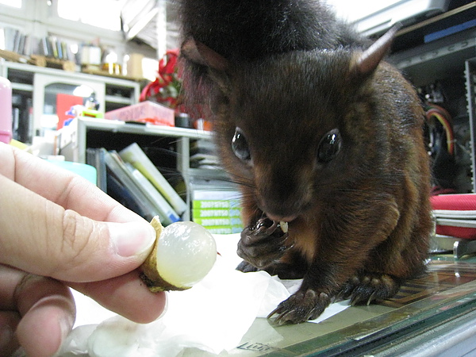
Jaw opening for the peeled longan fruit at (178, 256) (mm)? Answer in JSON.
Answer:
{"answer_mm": 23}
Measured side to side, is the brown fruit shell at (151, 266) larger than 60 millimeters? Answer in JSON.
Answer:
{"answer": false}
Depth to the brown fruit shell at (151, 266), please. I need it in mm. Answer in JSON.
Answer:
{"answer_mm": 182}
